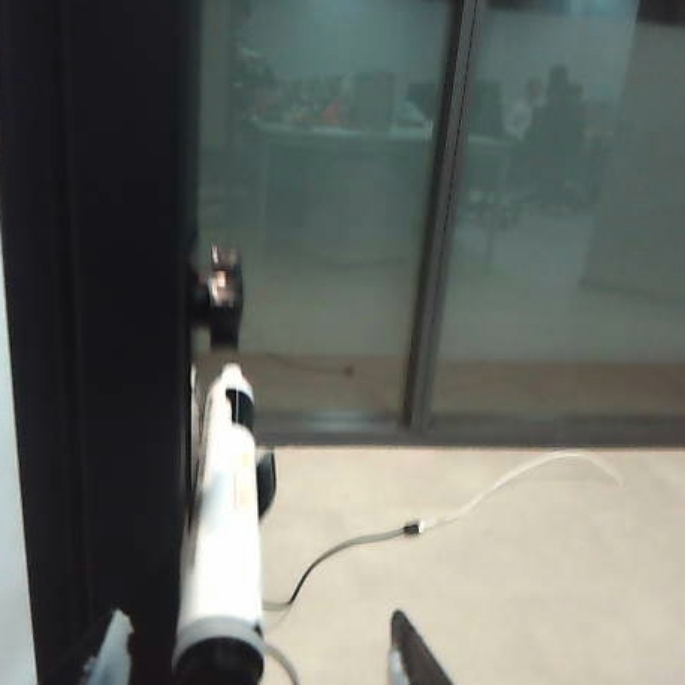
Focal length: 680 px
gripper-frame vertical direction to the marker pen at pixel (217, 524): down
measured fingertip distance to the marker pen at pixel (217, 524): 1.9 inches
